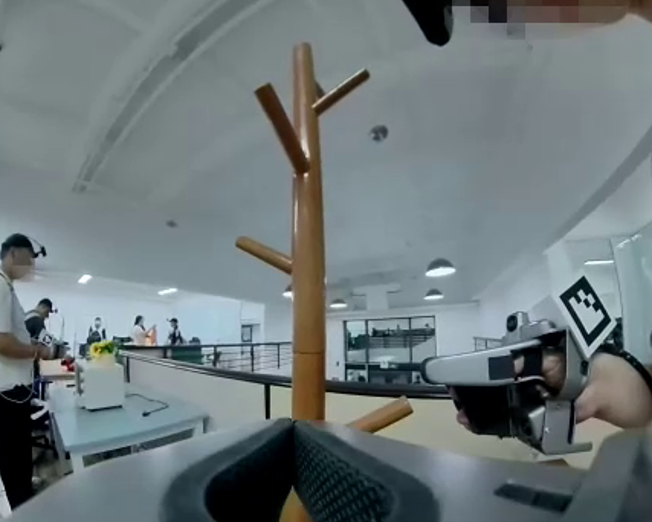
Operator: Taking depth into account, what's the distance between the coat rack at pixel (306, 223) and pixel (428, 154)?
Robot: 348 centimeters
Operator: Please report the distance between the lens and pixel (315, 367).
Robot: 19 centimeters
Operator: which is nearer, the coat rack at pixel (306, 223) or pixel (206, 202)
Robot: the coat rack at pixel (306, 223)
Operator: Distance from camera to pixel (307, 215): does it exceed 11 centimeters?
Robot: yes
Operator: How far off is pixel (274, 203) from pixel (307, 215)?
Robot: 392 centimeters
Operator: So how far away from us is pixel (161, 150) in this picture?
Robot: 249 centimeters
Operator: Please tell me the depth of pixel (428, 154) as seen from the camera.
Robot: 306 centimeters
